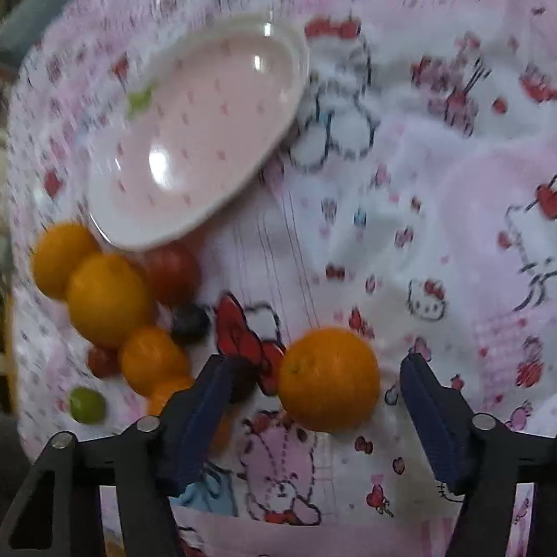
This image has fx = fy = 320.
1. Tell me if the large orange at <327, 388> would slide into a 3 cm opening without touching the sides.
nope
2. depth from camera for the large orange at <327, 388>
about 11.4 cm
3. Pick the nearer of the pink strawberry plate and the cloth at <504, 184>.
the cloth
